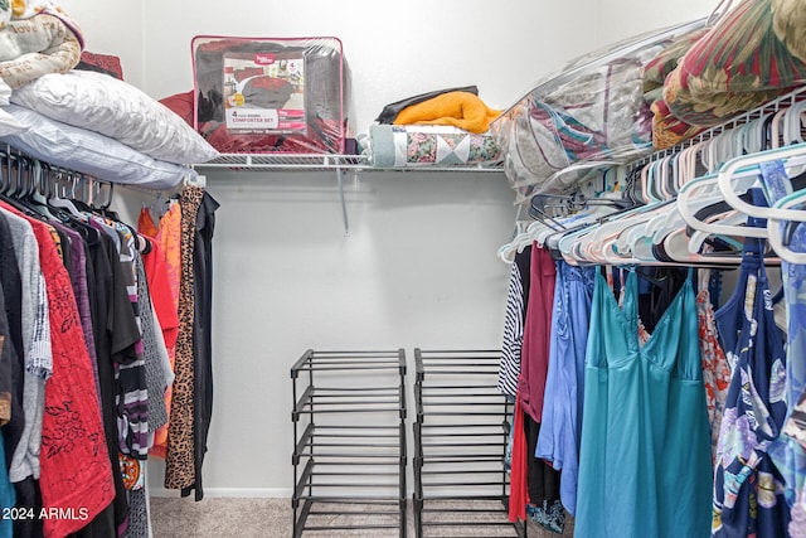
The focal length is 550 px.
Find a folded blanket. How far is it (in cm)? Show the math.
Position in the image: (430, 146)
Edges: (369, 144), (500, 151)
Apparent size = √((500 - 369)² + (151 - 144)²) = 131 px
Actual size ≈ 46.9 cm
Depth = focal length · actual size / apparent size = 550 · 46.9 / 131 = 196.9 cm
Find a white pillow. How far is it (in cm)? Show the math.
Position in the image: (115, 114)
Edges: (24, 86), (215, 151)
Apparent size = √((215 - 24)² + (151 - 86)²) = 202 px
Actual size ≈ 54.5 cm
Depth = focal length · actual size / apparent size = 550 · 54.5 / 202 = 148.4 cm
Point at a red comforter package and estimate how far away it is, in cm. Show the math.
Position in the image: (271, 95)
Edges: (195, 85), (348, 103)
Apparent size = √((348 - 195)² + (103 - 85)²) = 154 px
Actual size ≈ 54.3 cm
Depth = focal length · actual size / apparent size = 550 · 54.3 / 154 = 193.9 cm
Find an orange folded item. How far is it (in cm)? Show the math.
Position in the image: (450, 112)
Edges: (401, 112), (499, 112)
Apparent size = 499 - 401 = 98 px
Actual size ≈ 36.5 cm
Depth = focal length · actual size / apparent size = 550 · 36.5 / 98 = 204.8 cm
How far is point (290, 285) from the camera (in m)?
2.284
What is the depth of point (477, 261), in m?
2.284
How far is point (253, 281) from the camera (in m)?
2.284
